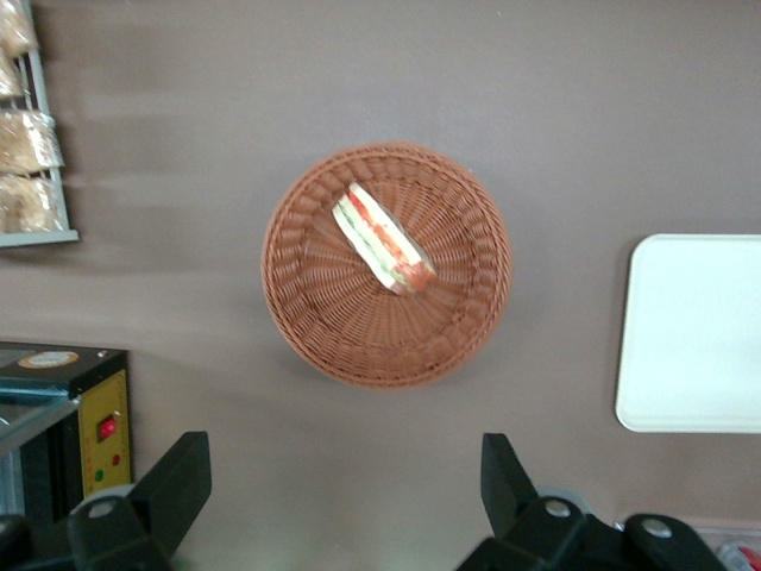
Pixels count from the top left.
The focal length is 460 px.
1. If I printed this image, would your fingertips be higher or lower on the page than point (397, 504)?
Higher
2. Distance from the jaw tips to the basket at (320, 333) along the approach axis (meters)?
About 0.422 m
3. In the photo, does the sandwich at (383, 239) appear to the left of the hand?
Nope
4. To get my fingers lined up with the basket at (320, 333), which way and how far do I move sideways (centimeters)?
6.7 cm to the left
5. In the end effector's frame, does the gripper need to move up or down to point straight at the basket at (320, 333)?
Down
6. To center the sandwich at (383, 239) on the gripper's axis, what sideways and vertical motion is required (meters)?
0.014 m to the right, 0.052 m up
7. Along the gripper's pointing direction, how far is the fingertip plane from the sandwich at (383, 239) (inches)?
About 13.2 in
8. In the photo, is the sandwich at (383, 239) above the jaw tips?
Yep
